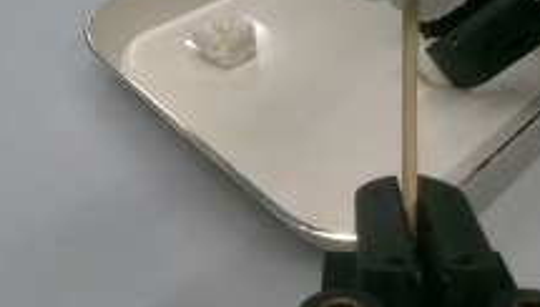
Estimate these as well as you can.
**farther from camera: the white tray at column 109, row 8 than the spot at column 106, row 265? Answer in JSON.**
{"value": true}

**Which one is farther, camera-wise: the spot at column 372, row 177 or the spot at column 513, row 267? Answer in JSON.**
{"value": "spot at column 372, row 177"}

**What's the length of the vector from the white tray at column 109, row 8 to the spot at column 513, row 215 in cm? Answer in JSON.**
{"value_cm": 16.4}

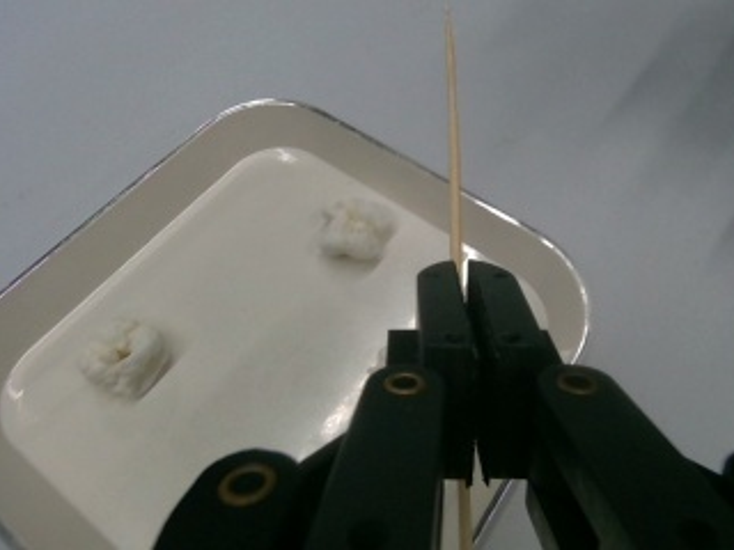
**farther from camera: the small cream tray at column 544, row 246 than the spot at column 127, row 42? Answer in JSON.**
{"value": false}

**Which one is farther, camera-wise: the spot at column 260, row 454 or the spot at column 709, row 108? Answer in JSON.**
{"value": "spot at column 709, row 108"}

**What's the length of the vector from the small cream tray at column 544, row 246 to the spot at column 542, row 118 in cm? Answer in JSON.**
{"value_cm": 7.7}

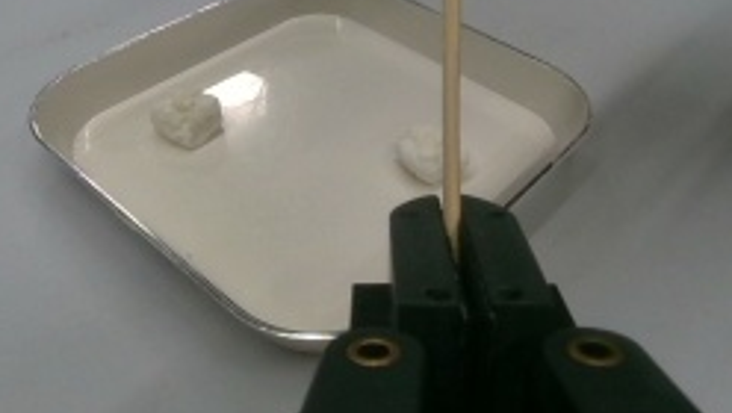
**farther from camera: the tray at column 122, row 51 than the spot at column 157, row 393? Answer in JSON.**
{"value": true}

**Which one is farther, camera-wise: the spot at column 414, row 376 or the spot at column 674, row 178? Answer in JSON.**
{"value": "spot at column 674, row 178"}

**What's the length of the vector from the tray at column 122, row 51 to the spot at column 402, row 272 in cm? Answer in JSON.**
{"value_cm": 19.0}

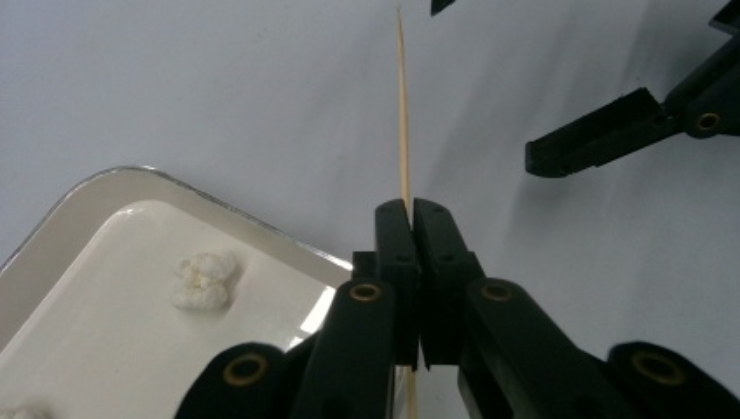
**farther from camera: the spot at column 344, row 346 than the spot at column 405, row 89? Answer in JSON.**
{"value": false}

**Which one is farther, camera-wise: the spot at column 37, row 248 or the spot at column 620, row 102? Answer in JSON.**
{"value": "spot at column 37, row 248"}

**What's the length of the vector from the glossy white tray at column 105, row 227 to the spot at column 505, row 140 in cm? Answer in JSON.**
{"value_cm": 18.1}

